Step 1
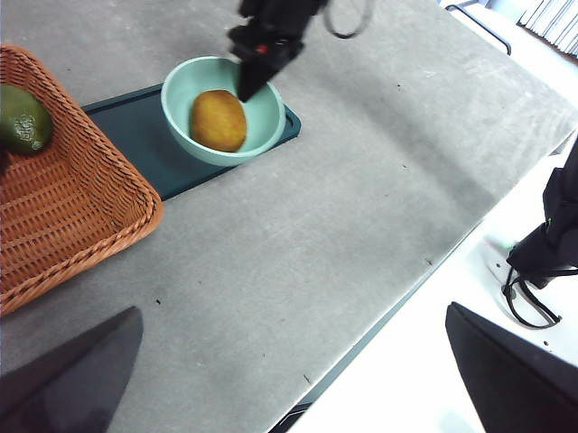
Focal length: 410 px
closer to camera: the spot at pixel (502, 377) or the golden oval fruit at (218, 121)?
the spot at pixel (502, 377)
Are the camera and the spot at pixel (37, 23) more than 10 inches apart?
yes
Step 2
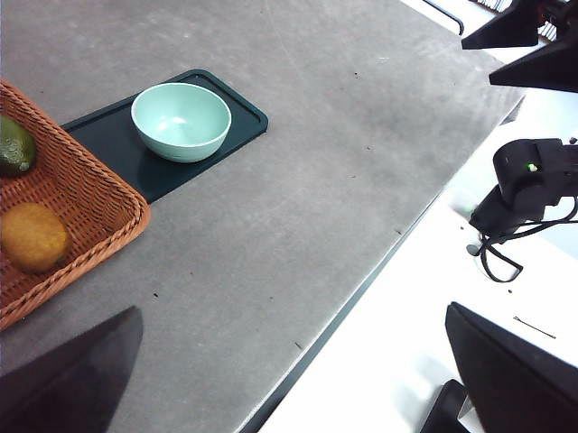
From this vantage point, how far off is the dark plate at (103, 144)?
21.1 inches
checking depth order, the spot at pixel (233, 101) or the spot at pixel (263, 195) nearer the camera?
the spot at pixel (263, 195)
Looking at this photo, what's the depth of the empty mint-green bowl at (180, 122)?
22.9 inches
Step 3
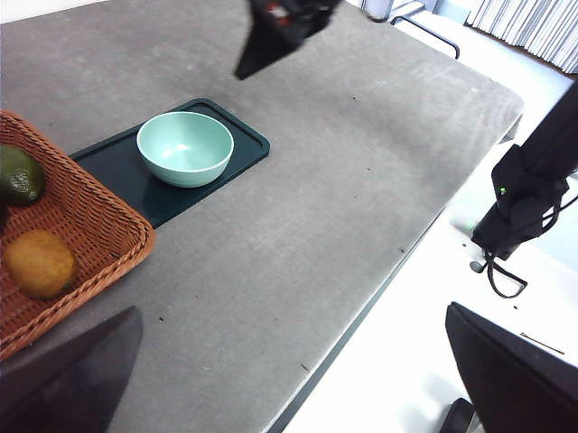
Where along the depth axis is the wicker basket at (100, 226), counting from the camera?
18.0 inches
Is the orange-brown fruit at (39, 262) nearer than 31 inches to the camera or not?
yes
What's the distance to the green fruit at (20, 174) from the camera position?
17.7 inches
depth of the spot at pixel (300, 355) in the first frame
15.7 inches
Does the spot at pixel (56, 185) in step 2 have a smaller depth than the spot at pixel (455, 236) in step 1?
yes
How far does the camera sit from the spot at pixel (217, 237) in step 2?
19.4 inches
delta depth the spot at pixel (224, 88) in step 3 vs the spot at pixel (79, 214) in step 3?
10.4 inches
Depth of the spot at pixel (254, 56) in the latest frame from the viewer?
18.9 inches
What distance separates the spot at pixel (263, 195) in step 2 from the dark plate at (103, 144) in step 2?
8.5 inches
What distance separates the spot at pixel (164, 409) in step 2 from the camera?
14.6 inches
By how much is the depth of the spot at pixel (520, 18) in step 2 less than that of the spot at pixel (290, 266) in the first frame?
4.8 inches
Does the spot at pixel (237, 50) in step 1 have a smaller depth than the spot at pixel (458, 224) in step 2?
yes
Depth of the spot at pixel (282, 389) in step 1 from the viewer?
14.9 inches
